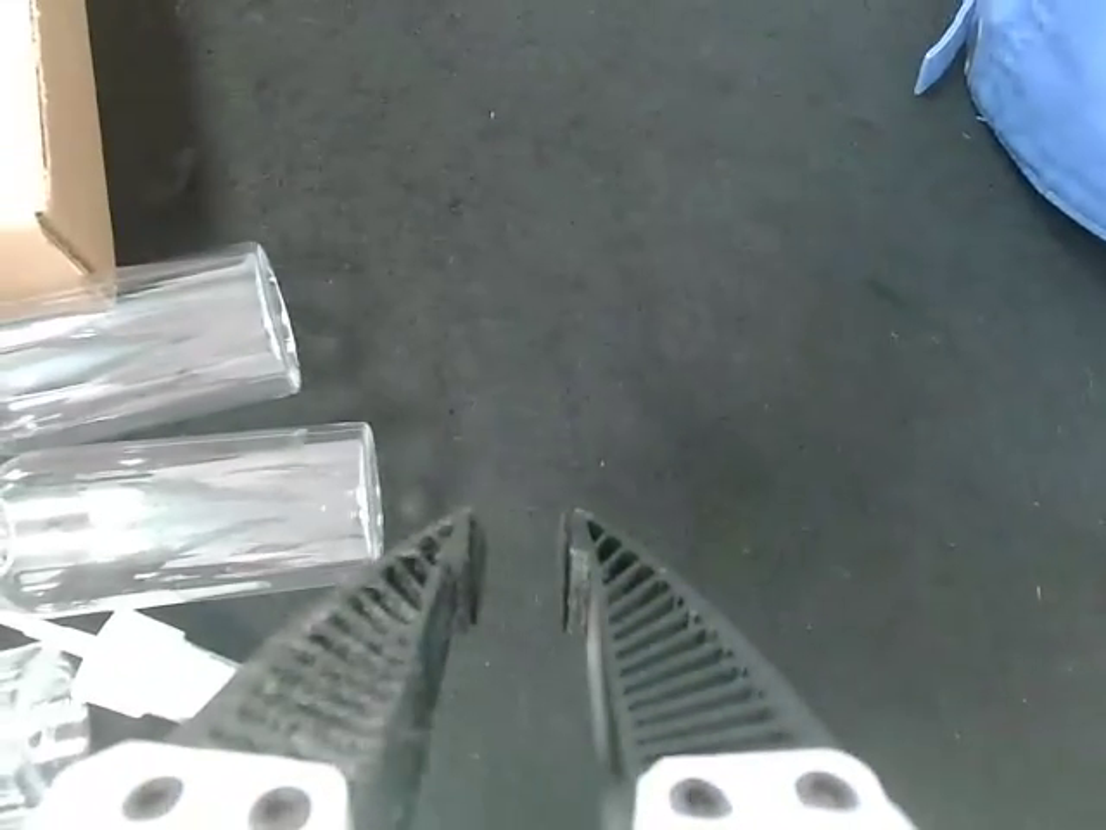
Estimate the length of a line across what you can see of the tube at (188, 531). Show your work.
Actual span ≈ 4.1 cm
Endpoints: (179, 440), (195, 598)
Span in pixels = √((195 − 179)² + (598 − 440)²) = 159 px
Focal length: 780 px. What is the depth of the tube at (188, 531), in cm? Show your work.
Distance from the camera = focal length × actual span / span in pixels = 780 × 4.1 / 159 = 20.1 cm
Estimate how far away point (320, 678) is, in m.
0.094
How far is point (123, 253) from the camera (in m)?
0.231
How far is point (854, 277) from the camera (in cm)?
25.5
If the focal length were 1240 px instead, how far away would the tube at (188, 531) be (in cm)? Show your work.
Distance from the camera = focal length × actual span / span in pixels = 1240 × 4.1 / 159 = 32.0 cm
